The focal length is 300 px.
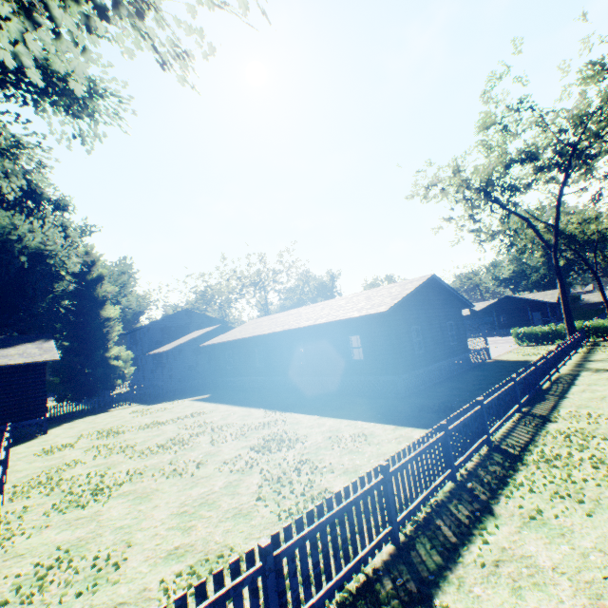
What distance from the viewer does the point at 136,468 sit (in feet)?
34.2

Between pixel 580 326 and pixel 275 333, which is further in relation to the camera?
pixel 580 326

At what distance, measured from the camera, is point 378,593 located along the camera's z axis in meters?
4.18

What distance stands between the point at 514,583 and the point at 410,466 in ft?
6.70

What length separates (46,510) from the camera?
7.90m

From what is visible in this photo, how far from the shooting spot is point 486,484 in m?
6.55

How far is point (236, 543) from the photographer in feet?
18.6

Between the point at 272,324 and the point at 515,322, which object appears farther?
the point at 515,322

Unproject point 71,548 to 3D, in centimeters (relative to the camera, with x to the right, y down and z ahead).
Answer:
(-475, 500, 621)

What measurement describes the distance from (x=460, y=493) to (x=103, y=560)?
7079mm

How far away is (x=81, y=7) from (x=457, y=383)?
20862mm

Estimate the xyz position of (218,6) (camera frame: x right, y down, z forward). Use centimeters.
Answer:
(-199, -688, 702)

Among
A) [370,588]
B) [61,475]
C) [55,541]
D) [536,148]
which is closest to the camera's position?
[370,588]

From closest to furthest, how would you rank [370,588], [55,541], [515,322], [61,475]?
[370,588] < [55,541] < [61,475] < [515,322]

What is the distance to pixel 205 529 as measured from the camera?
20.5 ft

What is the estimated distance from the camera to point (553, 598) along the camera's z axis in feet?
12.3

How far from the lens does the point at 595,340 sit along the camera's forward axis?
28672 mm

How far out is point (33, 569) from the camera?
5.70 meters

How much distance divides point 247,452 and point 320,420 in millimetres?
4067

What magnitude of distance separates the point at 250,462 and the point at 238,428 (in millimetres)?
4490

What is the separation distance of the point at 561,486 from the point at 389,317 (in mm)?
10624

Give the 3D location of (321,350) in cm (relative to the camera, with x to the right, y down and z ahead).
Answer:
(116, 303, 1998)

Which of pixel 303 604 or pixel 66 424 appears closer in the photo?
pixel 303 604
